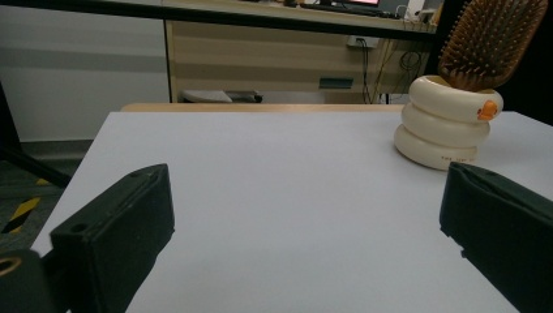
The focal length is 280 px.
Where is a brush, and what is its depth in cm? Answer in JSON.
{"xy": [491, 39], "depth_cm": 33.0}
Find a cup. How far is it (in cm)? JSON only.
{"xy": [448, 131], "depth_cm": 32.3}
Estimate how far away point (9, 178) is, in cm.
121.6
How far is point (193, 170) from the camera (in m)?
0.297
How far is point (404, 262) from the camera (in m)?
0.217
